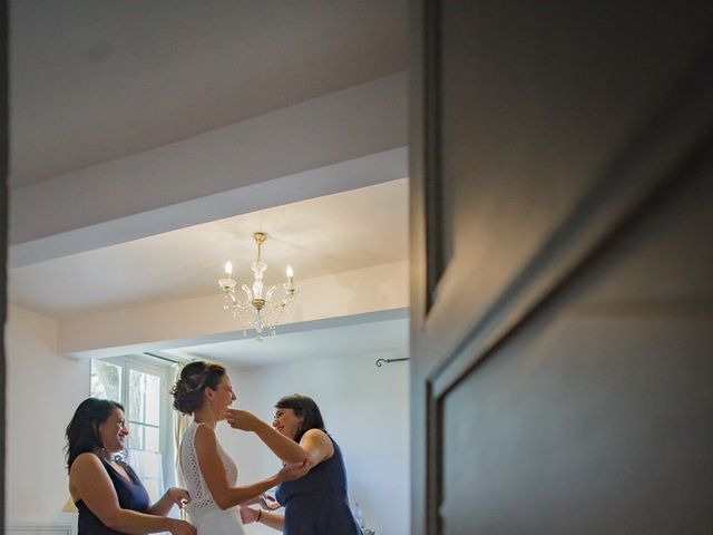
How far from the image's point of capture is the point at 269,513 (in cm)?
320

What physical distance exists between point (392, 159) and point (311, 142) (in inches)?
11.4

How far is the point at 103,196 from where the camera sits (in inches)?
131

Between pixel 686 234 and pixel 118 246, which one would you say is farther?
pixel 118 246

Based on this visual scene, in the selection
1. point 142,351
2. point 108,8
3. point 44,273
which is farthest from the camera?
point 142,351

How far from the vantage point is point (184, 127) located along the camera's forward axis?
3068 mm

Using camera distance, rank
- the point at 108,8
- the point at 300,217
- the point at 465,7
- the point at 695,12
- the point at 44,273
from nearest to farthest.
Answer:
the point at 695,12 < the point at 465,7 < the point at 108,8 < the point at 300,217 < the point at 44,273

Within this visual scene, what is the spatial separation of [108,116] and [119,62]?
1.30 ft

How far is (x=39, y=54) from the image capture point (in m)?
2.50

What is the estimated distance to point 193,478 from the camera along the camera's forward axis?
2768mm

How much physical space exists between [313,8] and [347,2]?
0.09m

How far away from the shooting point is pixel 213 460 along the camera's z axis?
8.93ft

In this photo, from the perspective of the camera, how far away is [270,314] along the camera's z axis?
534cm

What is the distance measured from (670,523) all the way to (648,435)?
28mm

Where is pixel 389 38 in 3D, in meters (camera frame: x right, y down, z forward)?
(0.09, -0.64, 2.51)

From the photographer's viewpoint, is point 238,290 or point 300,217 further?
point 238,290

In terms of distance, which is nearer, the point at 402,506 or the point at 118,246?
the point at 118,246

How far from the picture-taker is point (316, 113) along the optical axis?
288 cm

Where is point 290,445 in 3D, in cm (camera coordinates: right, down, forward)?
(-21, 55, 279)

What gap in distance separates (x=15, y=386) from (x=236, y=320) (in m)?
1.51

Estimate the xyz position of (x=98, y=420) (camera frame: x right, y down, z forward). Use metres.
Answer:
(-0.89, 0.53, 3.10)

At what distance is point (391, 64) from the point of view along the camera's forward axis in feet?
8.79

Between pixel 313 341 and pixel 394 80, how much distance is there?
13.7 ft
